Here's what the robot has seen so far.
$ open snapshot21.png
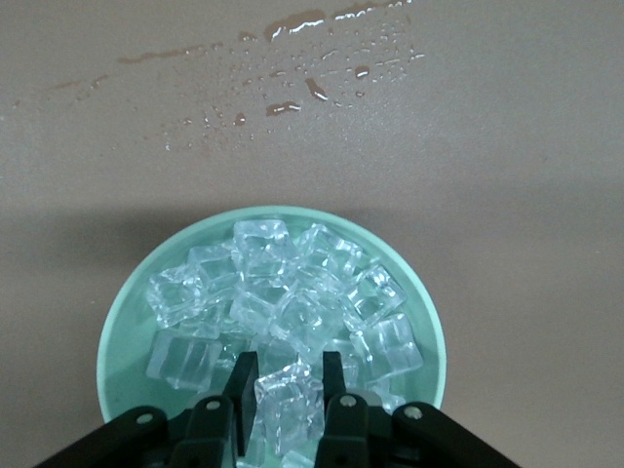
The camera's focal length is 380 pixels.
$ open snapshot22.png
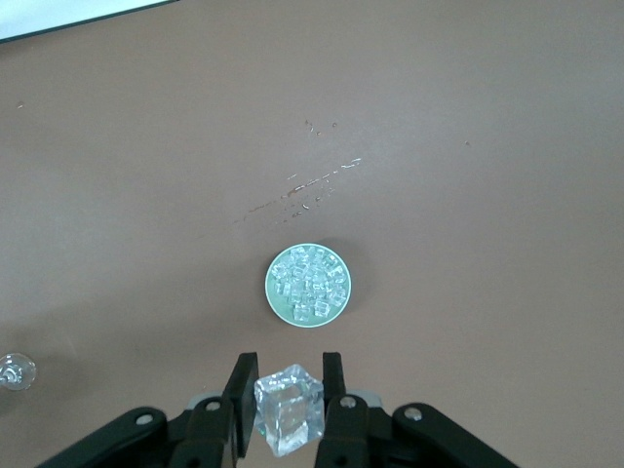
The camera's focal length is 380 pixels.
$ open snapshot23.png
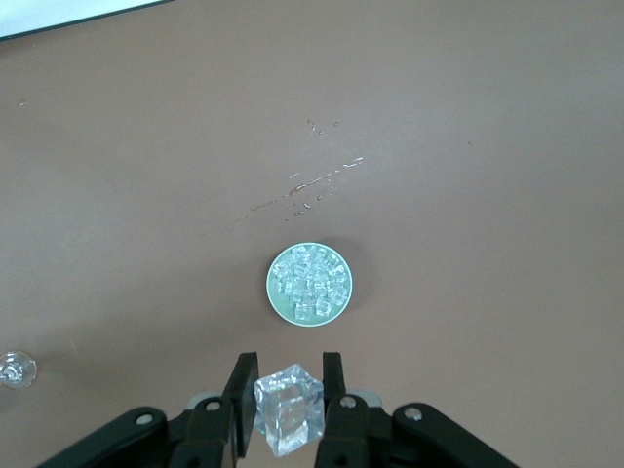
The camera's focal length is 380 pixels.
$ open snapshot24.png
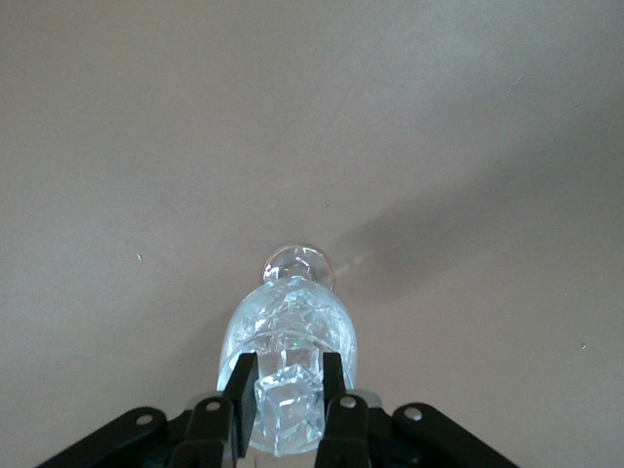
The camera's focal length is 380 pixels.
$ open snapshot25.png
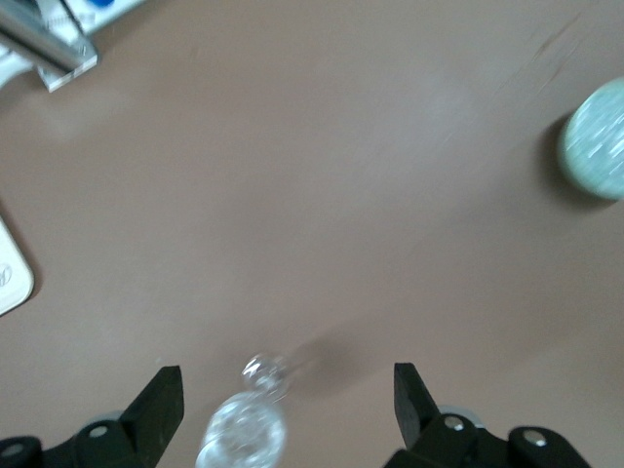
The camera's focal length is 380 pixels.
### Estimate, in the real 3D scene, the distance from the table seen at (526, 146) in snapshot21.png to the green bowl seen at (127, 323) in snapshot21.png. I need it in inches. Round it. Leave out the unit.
8

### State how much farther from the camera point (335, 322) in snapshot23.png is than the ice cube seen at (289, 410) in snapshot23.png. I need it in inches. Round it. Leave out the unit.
20

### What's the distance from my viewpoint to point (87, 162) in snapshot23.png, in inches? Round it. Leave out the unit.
24

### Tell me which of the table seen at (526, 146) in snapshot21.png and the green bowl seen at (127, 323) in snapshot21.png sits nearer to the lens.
green bowl

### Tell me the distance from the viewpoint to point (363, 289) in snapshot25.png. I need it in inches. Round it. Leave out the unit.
20

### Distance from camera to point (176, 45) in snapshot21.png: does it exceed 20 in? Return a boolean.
False

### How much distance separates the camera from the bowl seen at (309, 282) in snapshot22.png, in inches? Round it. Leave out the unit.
24

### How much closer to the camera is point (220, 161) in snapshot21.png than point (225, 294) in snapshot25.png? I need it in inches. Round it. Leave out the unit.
13

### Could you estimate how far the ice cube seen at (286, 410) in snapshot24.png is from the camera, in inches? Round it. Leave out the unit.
6

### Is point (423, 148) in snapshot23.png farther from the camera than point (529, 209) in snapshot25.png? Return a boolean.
True

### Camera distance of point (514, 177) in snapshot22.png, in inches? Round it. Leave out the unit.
25

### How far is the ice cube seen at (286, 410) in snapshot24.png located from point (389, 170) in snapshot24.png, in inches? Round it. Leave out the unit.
10

